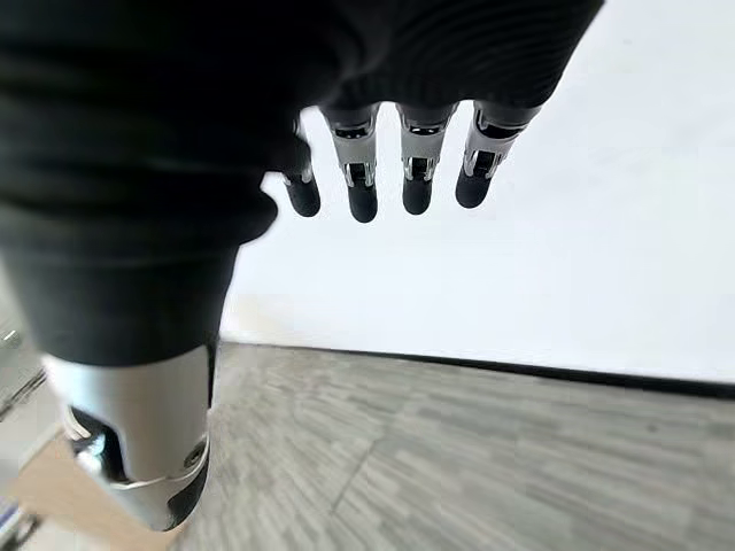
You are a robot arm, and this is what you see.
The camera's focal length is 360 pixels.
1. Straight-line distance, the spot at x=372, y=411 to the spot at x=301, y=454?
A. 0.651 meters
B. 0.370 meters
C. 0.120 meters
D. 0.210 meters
B
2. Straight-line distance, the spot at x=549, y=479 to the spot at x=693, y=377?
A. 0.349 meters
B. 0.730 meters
A
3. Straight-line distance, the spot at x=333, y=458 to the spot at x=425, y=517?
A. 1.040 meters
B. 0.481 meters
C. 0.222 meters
B
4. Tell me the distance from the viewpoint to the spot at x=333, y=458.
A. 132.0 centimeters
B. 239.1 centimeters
A
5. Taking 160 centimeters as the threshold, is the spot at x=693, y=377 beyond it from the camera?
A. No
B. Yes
A
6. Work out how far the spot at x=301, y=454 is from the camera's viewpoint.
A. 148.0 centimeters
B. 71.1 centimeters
A
